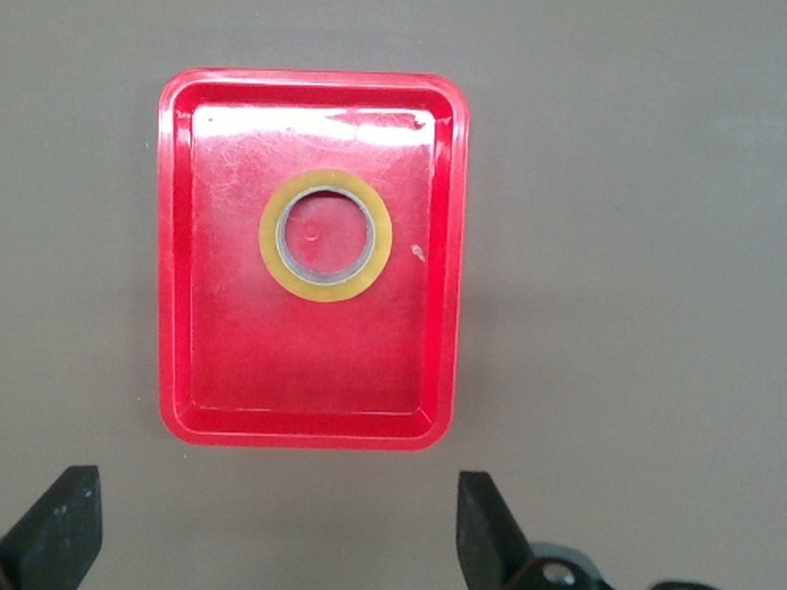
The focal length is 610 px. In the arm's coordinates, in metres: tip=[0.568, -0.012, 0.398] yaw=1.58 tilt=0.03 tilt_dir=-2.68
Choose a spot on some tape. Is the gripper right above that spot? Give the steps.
Tape: pixel (337, 285)
Where the gripper would land: (313, 296)
Gap right in the picture ~ 0.020 m
Gap up in the picture ~ 0.009 m
Picture right, in the arm's axes = (cos(yaw), sin(yaw)) = (cos(1.58), sin(1.58)) = (-0.009, 1.000)
Picture up, in the arm's axes = (-sin(yaw), cos(yaw)) = (-1.000, -0.009)
Move = gap right * picture right + gap up * picture up = 0.020 * (-0.009, 1.000) + 0.009 * (-1.000, -0.009) = (-0.009, 0.020) m
Target = tip + move = (0.568, -0.012) + (-0.009, 0.020) = (0.559, 0.008) m
Distance to move = sqrt((-0.009)**2 + 0.020**2) = 0.022 m
Lined up (within 0.02 m)? 0.022 >= 0.02, so no
